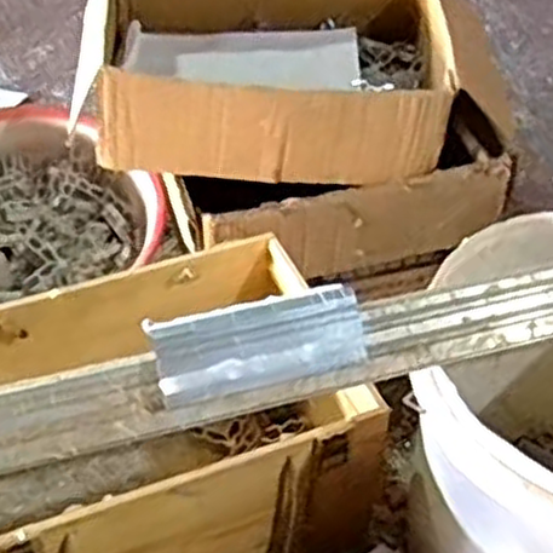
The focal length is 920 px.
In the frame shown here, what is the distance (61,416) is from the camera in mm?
601

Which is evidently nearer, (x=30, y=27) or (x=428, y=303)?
(x=428, y=303)

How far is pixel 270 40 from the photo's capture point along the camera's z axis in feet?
3.85

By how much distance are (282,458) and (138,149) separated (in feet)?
1.30

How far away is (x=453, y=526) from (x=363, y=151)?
43.2cm

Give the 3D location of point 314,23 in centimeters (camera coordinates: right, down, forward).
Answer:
(4.9, -32.6, 118.6)

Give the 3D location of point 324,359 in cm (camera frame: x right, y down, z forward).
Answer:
(3.3, 5.7, 62.7)

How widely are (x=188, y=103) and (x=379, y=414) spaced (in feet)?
1.26

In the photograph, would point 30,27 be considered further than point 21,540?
Yes

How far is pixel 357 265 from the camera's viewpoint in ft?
3.66

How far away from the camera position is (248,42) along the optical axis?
3.851 ft

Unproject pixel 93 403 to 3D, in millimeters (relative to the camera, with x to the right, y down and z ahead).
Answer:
(-120, 84, 605)

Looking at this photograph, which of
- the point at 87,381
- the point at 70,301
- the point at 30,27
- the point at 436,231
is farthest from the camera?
the point at 30,27

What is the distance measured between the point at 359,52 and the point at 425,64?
97 mm

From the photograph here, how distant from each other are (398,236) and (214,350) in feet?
1.67

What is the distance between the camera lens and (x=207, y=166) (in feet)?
3.32

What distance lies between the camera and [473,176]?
105.3 cm

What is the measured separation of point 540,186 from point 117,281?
2.438 ft

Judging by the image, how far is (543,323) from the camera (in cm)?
68.1

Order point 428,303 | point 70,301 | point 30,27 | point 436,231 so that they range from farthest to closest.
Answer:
1. point 30,27
2. point 436,231
3. point 70,301
4. point 428,303

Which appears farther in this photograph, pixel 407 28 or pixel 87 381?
pixel 407 28

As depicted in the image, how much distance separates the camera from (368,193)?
1018mm

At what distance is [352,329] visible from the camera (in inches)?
24.79
